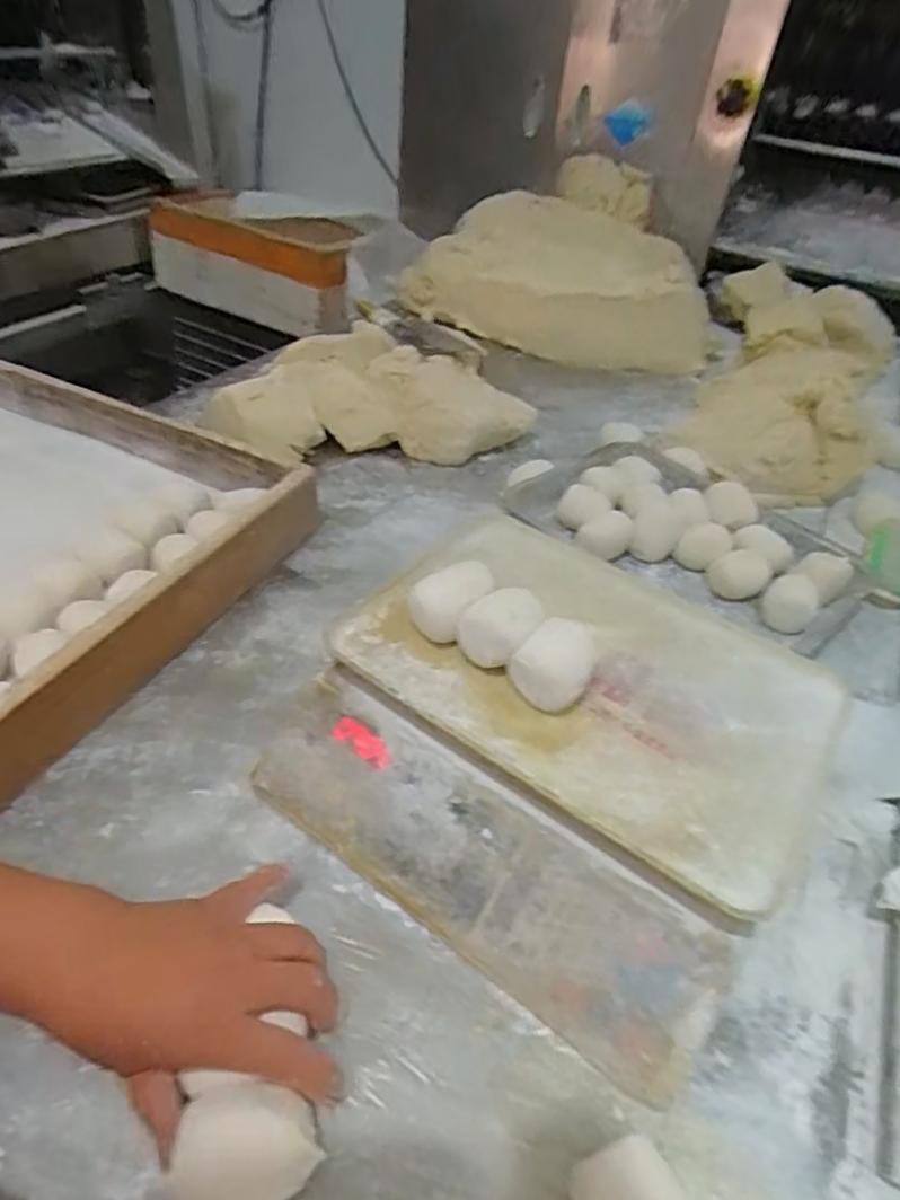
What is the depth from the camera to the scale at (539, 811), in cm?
50.7
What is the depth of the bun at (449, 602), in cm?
50.3
